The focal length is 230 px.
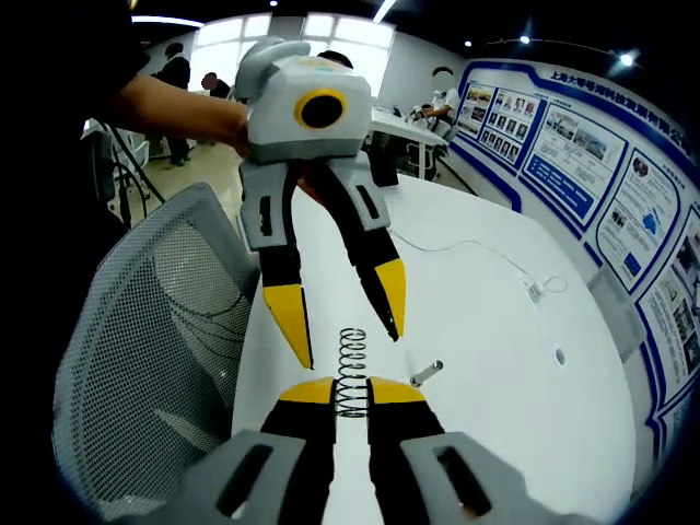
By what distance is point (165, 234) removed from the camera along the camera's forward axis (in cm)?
18.6

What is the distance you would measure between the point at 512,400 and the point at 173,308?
47.9 centimetres

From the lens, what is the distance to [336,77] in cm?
8.6

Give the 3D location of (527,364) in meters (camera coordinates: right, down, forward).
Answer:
(0.314, 0.169, 0.303)

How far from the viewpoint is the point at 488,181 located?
2755 mm

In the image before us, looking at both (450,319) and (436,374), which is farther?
(450,319)

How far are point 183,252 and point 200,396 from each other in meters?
0.175

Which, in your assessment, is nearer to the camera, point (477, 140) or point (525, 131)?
point (525, 131)

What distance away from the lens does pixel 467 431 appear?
0.218 m

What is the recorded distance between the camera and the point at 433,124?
222.4 centimetres

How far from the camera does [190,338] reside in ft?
0.712

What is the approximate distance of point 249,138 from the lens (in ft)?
0.351

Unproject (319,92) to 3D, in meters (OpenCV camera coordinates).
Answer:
(-0.017, -0.088, 0.088)

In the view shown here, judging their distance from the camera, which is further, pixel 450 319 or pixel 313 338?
pixel 450 319

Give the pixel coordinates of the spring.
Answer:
[350,366]

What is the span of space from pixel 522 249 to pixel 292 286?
0.756 meters

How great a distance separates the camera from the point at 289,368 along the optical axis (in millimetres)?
243

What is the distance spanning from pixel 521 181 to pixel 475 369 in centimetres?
288.1
